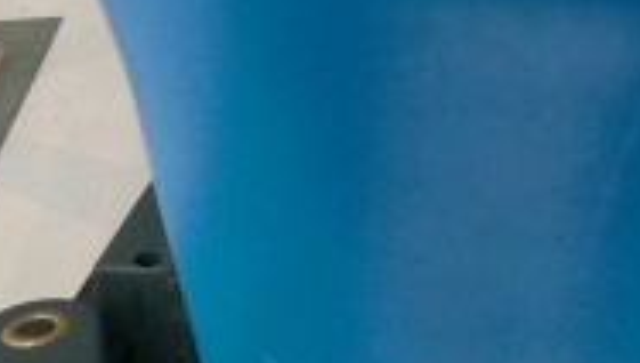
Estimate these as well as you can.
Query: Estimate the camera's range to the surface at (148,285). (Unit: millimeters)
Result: Roughly 81 millimeters.
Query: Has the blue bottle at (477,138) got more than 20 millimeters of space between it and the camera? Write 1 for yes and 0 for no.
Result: 1
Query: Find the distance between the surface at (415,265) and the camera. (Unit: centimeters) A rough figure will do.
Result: The depth is 5 centimeters.
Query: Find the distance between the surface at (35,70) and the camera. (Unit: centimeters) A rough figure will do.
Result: Roughly 162 centimeters from the viewpoint.
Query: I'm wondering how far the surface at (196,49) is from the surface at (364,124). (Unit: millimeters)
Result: approx 11 millimeters
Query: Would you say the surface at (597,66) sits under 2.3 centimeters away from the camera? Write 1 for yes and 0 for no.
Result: 0
